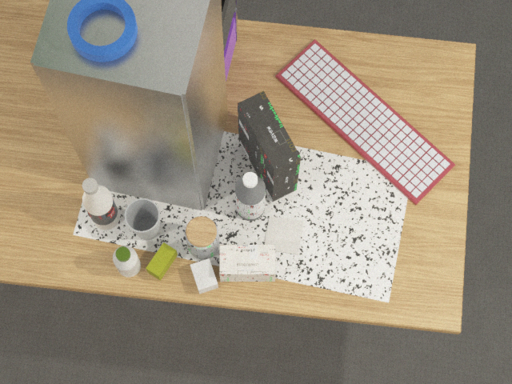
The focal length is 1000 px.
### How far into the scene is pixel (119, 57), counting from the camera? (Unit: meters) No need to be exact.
1.6 m.

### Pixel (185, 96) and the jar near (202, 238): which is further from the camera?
The jar near (202, 238).

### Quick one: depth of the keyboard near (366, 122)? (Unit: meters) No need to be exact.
2.2 m.

